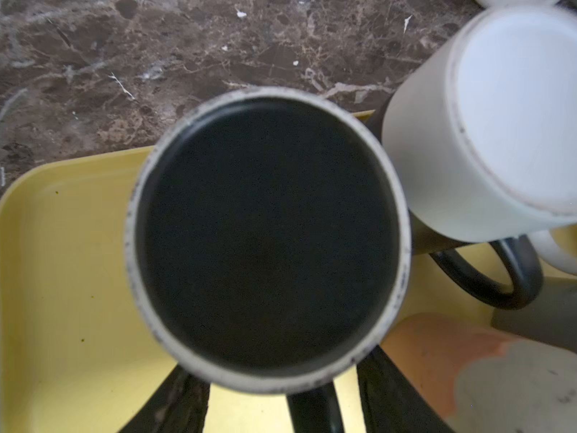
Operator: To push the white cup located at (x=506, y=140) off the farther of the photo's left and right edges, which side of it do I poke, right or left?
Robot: right
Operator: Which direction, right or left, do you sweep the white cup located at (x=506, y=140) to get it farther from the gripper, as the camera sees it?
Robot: right
